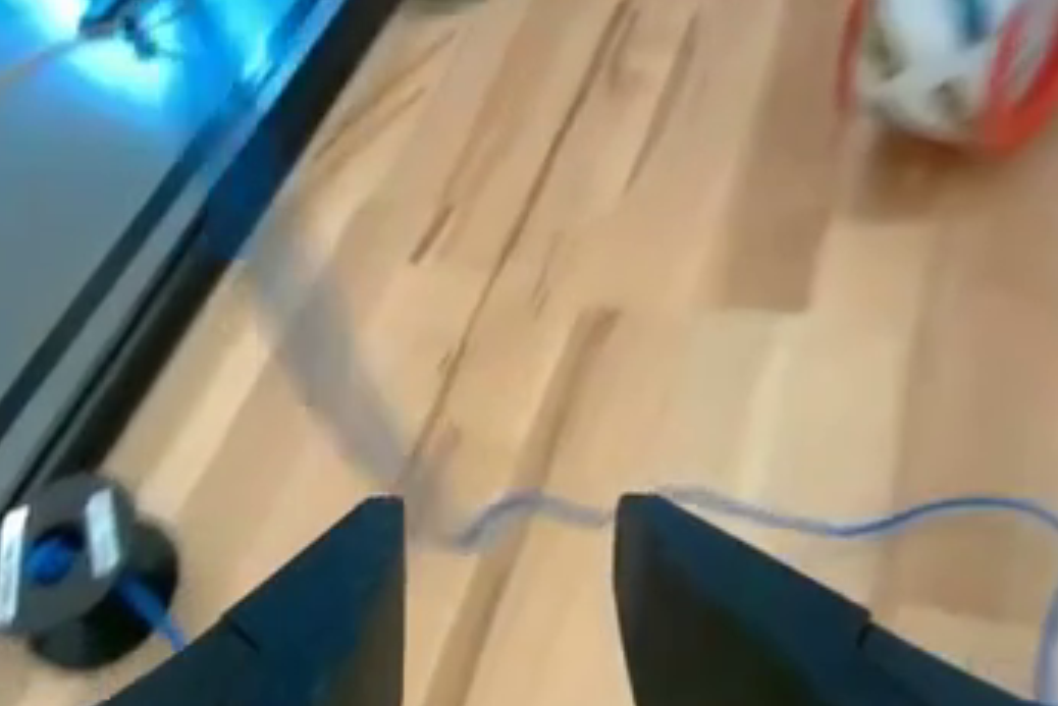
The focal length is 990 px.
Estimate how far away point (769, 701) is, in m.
0.070
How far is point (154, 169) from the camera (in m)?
2.183
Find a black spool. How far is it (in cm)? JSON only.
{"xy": [74, 618], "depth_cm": 34.7}
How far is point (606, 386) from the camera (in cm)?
37.8
